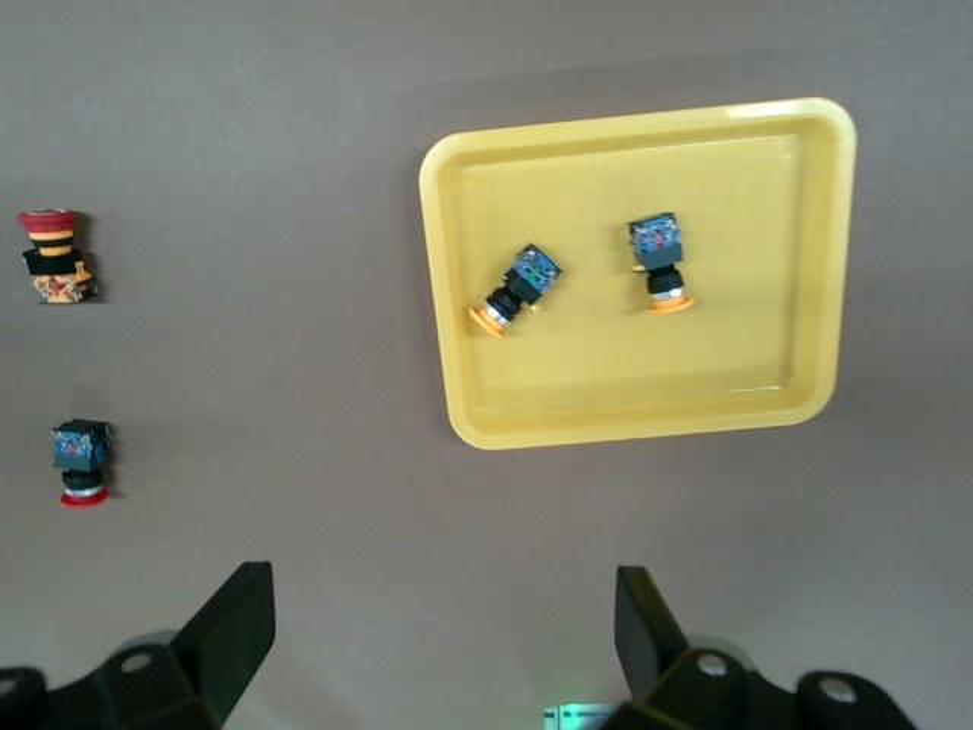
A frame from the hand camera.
Question: need width of the tray
I need it in centimetres. Just the number.
Answer: 33.1

Question: i need the depth for the tray
I need it in centimetres. Just the number.
Answer: 47.3

